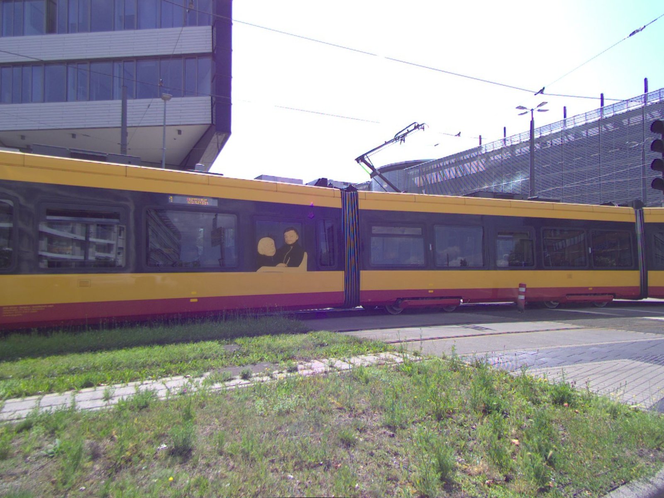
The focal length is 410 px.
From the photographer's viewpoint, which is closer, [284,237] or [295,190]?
[295,190]

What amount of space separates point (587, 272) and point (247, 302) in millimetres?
11165

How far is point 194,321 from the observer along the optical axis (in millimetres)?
8437

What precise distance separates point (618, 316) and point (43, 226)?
1303 centimetres

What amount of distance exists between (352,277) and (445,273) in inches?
114

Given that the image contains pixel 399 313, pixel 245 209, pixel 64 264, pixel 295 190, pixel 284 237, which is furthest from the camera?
pixel 284 237

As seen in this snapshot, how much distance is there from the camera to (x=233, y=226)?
456 inches

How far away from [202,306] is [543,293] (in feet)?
34.0

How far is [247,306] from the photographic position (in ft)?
30.2

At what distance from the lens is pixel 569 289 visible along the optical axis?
44.0ft

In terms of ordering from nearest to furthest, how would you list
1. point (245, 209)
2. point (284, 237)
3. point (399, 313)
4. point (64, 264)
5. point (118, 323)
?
point (64, 264) < point (118, 323) < point (245, 209) < point (399, 313) < point (284, 237)

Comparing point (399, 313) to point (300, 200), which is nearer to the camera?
point (300, 200)

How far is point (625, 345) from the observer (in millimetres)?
6939

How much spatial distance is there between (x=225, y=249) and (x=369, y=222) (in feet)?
13.5

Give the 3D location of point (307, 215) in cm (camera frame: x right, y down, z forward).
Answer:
(-63, -81, 1020)

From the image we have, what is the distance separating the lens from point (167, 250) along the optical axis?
8.53m

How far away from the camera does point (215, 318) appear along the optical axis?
880 cm

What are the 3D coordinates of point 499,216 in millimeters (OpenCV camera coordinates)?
(5027, -940, 12517)

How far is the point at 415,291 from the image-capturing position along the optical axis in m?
11.6

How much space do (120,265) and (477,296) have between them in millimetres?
9614

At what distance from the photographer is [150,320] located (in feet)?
29.5

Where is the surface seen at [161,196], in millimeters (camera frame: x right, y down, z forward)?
(-3522, -1048, 8280)
